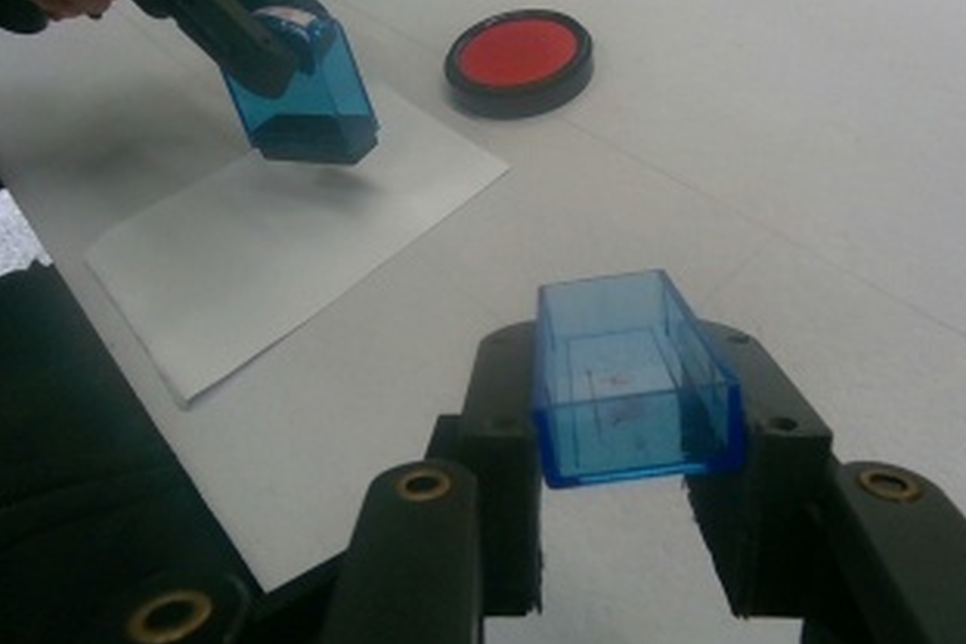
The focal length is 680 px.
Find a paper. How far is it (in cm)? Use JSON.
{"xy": [243, 255], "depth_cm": 27.2}
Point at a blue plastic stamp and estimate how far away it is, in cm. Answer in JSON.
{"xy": [639, 416], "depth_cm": 8.1}
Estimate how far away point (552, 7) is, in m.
0.350
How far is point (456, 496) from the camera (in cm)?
7.0
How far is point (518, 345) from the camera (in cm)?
10.7
